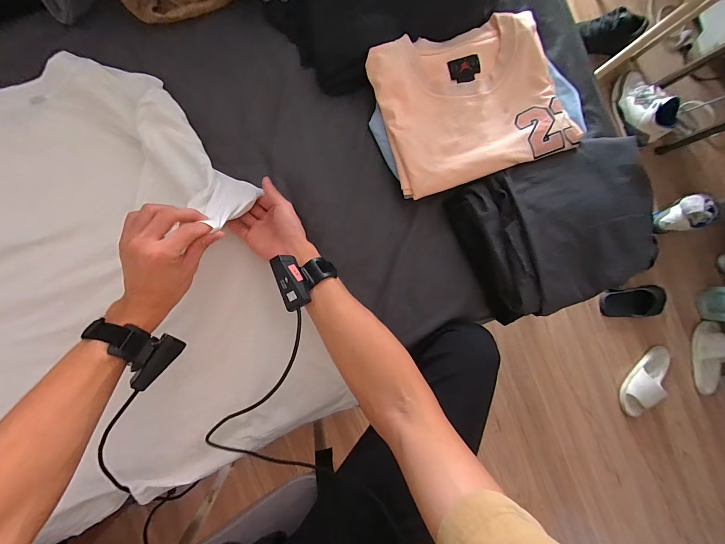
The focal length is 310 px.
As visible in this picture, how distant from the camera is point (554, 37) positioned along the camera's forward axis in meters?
0.630

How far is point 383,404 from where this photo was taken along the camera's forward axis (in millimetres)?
350

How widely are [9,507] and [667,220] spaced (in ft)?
5.558

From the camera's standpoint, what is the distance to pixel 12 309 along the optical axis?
46.9 cm

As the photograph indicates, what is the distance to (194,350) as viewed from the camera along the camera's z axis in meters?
0.503

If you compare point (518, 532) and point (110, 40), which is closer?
point (518, 532)

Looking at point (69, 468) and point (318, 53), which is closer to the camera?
point (69, 468)

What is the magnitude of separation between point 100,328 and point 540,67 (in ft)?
2.557

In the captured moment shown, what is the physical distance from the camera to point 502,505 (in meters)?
0.247

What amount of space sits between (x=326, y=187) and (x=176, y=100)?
264 millimetres

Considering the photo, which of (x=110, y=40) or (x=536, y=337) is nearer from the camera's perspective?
(x=110, y=40)

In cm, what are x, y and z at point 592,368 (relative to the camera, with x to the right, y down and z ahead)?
(80.0, 33.7, 109.5)

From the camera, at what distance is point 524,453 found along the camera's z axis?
1026mm

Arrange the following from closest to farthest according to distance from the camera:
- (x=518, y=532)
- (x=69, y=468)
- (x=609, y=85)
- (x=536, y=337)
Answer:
(x=518, y=532), (x=69, y=468), (x=536, y=337), (x=609, y=85)

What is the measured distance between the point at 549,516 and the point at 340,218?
1184 mm

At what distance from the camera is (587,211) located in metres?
0.530

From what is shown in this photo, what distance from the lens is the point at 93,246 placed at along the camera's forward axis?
0.485 metres

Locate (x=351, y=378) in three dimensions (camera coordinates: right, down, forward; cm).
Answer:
(-1.3, 12.8, 37.9)

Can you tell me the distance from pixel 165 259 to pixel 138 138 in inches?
10.00

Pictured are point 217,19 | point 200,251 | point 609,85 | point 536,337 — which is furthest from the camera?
point 609,85

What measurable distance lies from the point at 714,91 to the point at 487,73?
140.5cm

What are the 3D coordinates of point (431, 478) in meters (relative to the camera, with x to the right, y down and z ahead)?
(0.060, 0.180, 0.275)

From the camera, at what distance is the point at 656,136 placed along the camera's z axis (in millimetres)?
1101
